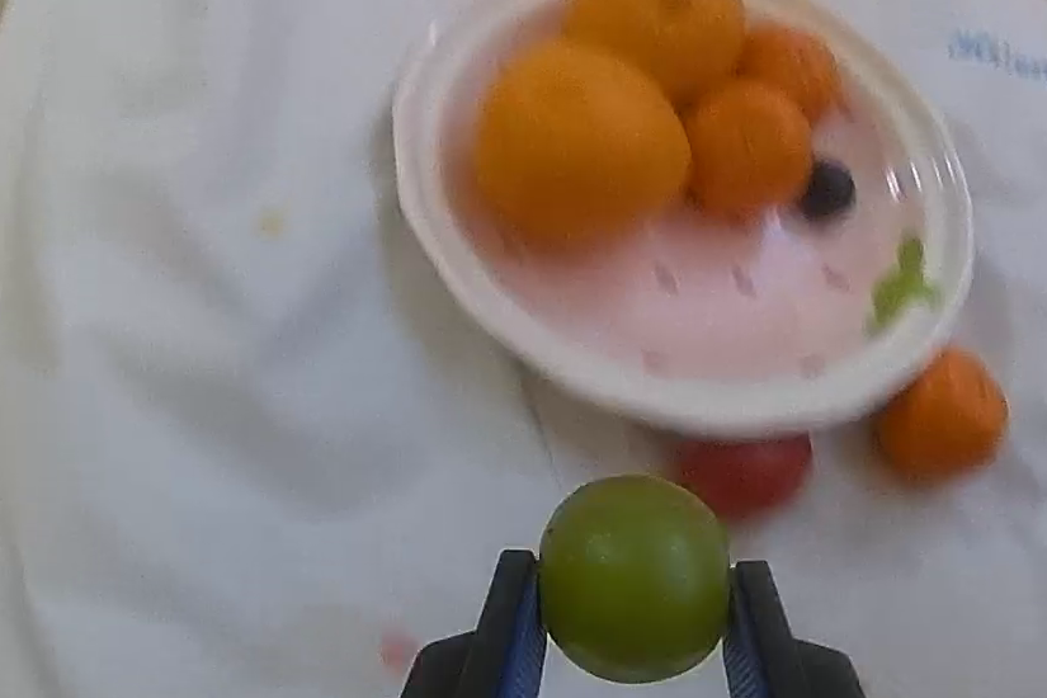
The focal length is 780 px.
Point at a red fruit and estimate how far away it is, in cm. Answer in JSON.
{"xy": [743, 472], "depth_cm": 21.4}
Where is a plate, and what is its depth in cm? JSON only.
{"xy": [929, 164], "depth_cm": 27.2}
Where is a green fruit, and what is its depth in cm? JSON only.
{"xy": [633, 578], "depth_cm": 10.8}
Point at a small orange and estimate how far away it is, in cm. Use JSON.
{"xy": [937, 414], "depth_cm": 22.5}
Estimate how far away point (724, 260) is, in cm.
26.2
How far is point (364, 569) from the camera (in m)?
0.192
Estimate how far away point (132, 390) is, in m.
0.183
